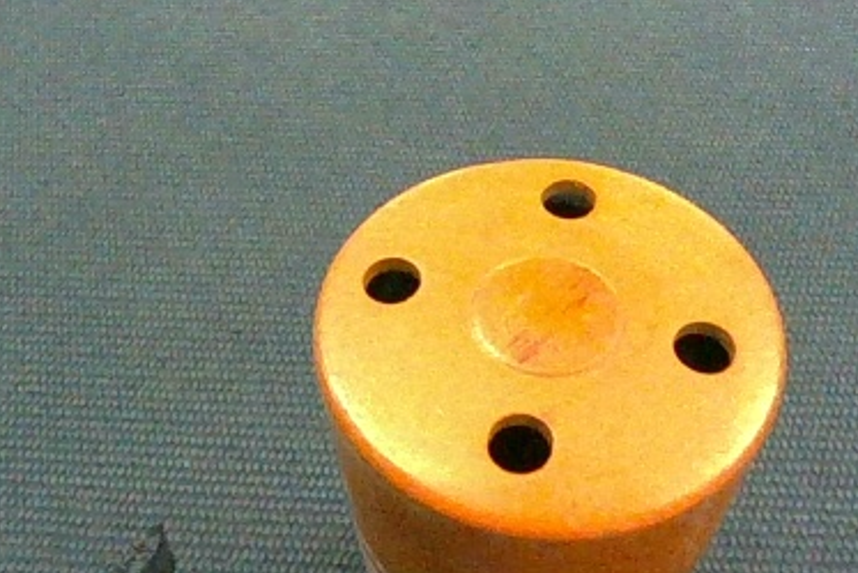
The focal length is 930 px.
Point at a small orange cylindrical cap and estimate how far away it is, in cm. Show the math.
Location: (550, 440)
Edges: (316, 320), (710, 535)
Apparent size = √((710 - 316)² + (535 - 320)²) = 449 px
Real size ≈ 4.2 cm
Distance from the camera = focal length × real size / apparent size = 930 × 4.2 / 449 = 8.7 cm
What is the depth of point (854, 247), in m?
0.20
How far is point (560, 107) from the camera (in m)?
0.23
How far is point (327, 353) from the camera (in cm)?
8.6
